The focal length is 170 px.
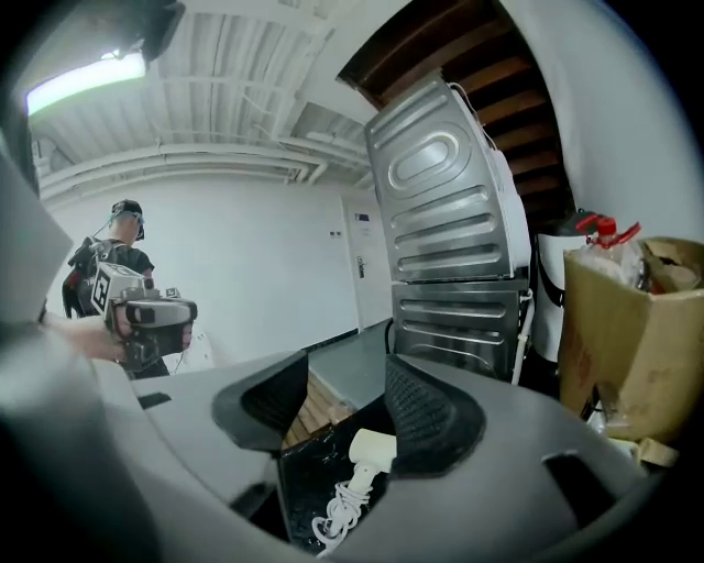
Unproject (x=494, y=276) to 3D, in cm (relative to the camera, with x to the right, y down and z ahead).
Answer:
(44.5, 0.3, 41.8)

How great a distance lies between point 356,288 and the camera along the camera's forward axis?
2.504 m

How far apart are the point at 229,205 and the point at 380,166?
1780 millimetres

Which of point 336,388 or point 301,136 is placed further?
point 301,136

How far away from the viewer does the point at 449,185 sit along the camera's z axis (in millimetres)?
481

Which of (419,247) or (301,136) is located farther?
(301,136)

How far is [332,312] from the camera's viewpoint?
2262 mm

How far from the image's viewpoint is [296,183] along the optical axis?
2.040 meters

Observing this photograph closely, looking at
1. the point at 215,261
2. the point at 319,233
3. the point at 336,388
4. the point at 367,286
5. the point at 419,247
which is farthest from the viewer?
the point at 367,286

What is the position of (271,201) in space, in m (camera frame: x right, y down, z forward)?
(-0.986, -0.922, 1.857)

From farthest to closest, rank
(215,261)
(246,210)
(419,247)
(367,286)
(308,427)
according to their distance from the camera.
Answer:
1. (367,286)
2. (246,210)
3. (215,261)
4. (308,427)
5. (419,247)

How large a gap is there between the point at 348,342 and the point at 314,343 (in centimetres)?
47.1

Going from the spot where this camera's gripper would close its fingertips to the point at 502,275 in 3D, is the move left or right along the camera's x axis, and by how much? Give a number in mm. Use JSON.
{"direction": "right", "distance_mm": 469}

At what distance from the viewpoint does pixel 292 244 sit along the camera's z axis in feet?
6.546

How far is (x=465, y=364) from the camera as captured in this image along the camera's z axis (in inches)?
19.91

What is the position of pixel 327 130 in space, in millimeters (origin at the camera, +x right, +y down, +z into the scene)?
(-264, -1669, 1534)

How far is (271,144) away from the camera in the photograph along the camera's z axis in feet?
5.005

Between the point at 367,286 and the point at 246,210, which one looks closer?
the point at 246,210

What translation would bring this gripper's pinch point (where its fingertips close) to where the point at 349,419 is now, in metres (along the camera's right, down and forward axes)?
(0.004, 0.352, 0.274)

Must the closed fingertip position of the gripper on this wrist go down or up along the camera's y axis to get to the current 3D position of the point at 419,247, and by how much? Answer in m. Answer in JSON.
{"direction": "up", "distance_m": 0.162}

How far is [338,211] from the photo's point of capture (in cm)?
238.7

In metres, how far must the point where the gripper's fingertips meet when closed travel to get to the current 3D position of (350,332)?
2.425

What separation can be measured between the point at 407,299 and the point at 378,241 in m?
2.218

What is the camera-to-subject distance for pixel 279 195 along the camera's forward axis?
6.293 feet

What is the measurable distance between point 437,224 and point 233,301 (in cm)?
194.6

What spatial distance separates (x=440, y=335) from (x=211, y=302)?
200.5 centimetres

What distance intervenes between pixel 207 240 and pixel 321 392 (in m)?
1.972
